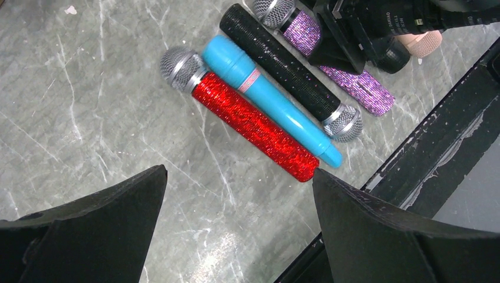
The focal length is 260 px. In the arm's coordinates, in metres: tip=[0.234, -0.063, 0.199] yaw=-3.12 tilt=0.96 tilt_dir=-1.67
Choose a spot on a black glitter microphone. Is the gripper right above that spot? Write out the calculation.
Black glitter microphone: at (339, 116)
Spot straight below the gripper: (218, 165)
Gap right in the image ≈ 0.150 m
Gap up in the image ≈ 0.065 m
Image right, in the arm's axes = (cos(yaw), sin(yaw)) = (cos(-3.12), sin(-3.12)) = (-1.000, -0.022)
Image up, in the arm's axes = (-sin(yaw), cos(yaw)) = (0.022, -1.000)
Move = gap right · image right + gap up · image up = 0.150 · (-1.000, -0.022) + 0.065 · (0.022, -1.000) = (-0.149, -0.068) m
New position = tip + move = (0.234, -0.063) + (-0.149, -0.068) = (0.085, -0.131) m
Distance to move = √((-0.149)² + (-0.068)²) = 0.164 m
Lined up (within 0.02 m)? 0.164 ≥ 0.02, so no
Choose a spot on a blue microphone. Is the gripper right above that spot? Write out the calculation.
Blue microphone: at (228, 60)
Spot straight below the gripper: (218, 165)
Gap right in the image ≈ 0.005 m
Gap up in the image ≈ 0.119 m
Image right, in the arm's axes = (cos(yaw), sin(yaw)) = (cos(-3.12), sin(-3.12)) = (-1.000, -0.022)
Image up, in the arm's axes = (-sin(yaw), cos(yaw)) = (0.022, -1.000)
Move = gap right · image right + gap up · image up = 0.005 · (-1.000, -0.022) + 0.119 · (0.022, -1.000) = (-0.002, -0.119) m
New position = tip + move = (0.234, -0.063) + (-0.002, -0.119) = (0.232, -0.182) m
Distance to move = √((-0.002)² + (-0.119)²) = 0.119 m
Lined up (within 0.02 m)? 0.119 ≥ 0.02, so no
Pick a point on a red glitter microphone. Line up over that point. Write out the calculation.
Red glitter microphone: at (186, 73)
Spot straight below the gripper: (218, 165)
Gap right in the image ≈ -0.041 m
Gap up in the image ≈ 0.103 m
Image right, in the arm's axes = (cos(yaw), sin(yaw)) = (cos(-3.12), sin(-3.12)) = (-1.000, -0.022)
Image up, in the arm's axes = (-sin(yaw), cos(yaw)) = (0.022, -1.000)
Move = gap right · image right + gap up · image up = -0.041 · (-1.000, -0.022) + 0.103 · (0.022, -1.000) = (0.043, -0.102) m
New position = tip + move = (0.234, -0.063) + (0.043, -0.102) = (0.277, -0.165) m
Distance to move = √(0.043² + (-0.102)²) = 0.111 m
Already lined up (within 0.02 m)? 0.111 ≥ 0.02, so no
